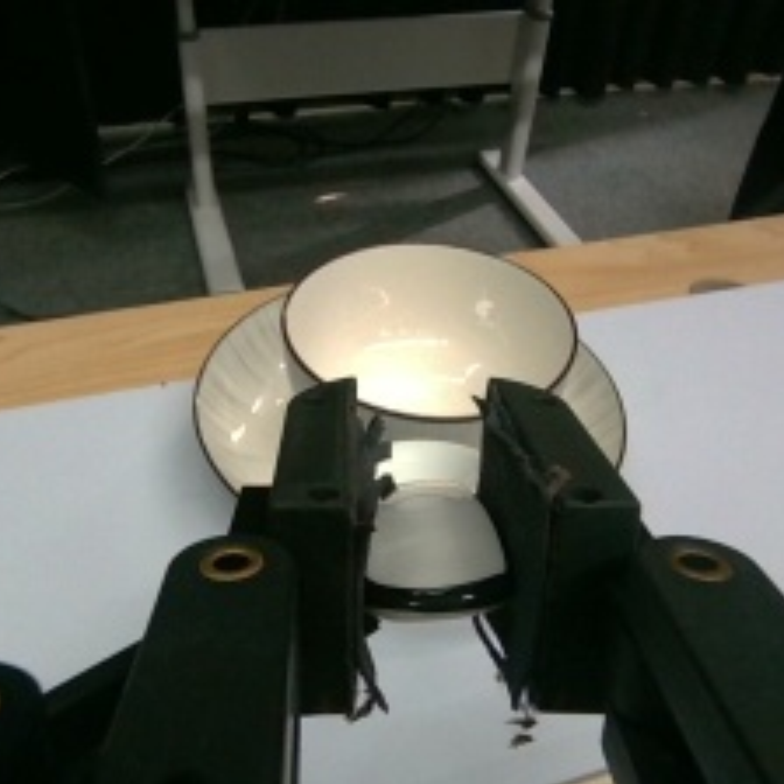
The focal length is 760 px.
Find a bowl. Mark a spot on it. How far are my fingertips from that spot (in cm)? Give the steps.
Where the fingertips would meet: at (415, 471), depth ≈ 11.4 cm
Bowl: at (418, 320), depth ≈ 33.9 cm
Forward = object depth - fingertip depth = 33.9 - 11.4 = 22.5 cm
Right of the fingertips ≈ 2.1 cm
Down from the fingertips ≈ -5.2 cm
Distance = √(forward² + right² + down²) = √(22.5² + 2.1² + (-5.2)²) = 23.2 cm
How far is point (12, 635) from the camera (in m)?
0.270
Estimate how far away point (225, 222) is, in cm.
172.0
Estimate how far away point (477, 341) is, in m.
0.335
